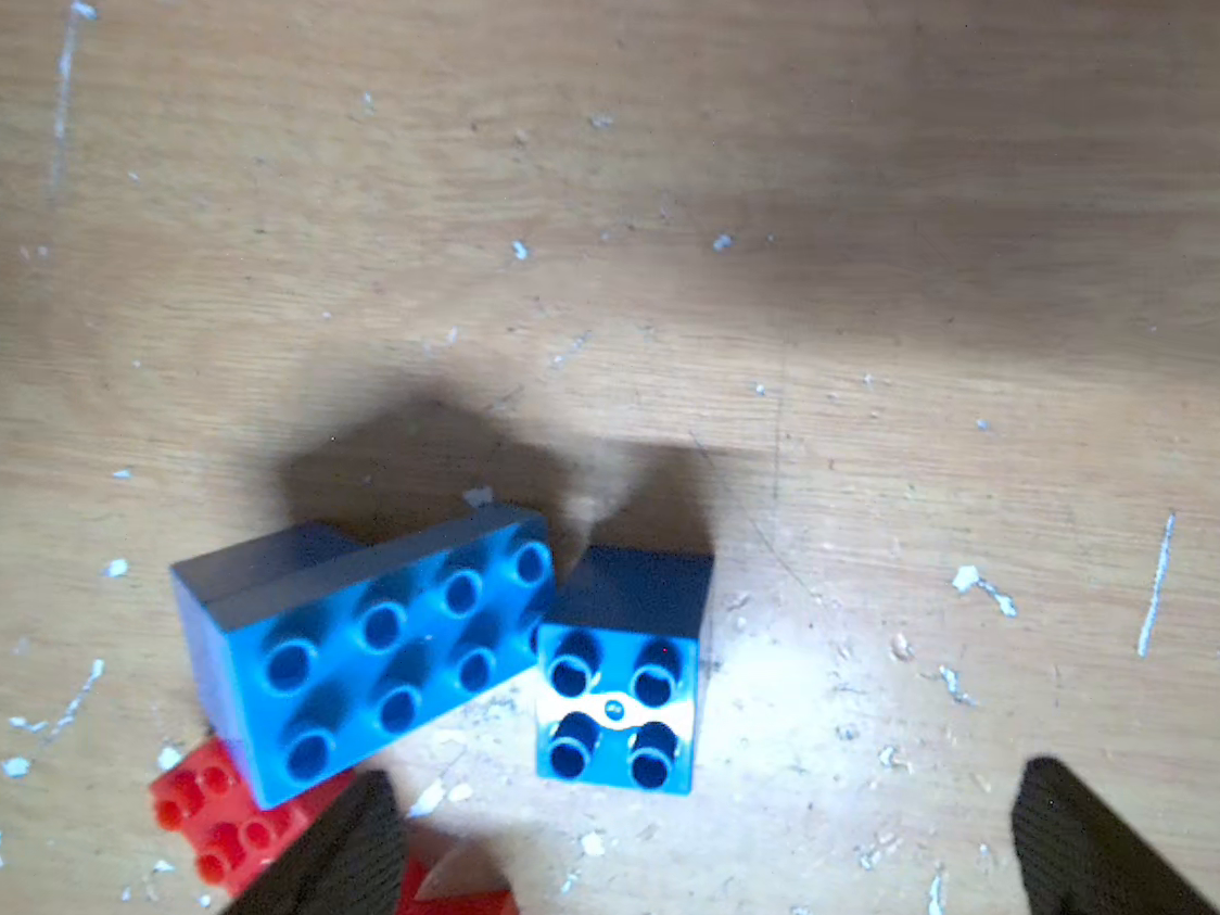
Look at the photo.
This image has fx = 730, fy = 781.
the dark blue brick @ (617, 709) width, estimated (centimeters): 2.9
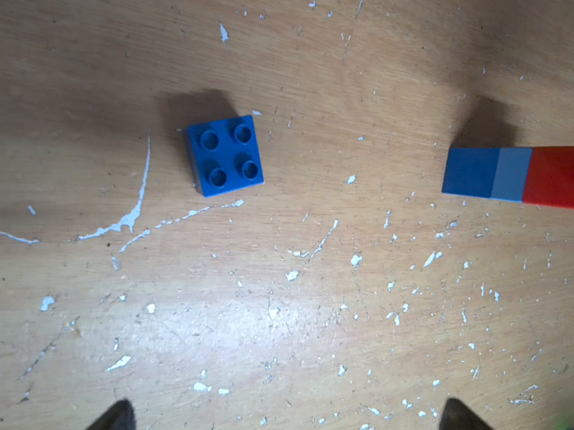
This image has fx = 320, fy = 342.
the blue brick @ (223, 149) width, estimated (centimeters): 3.3
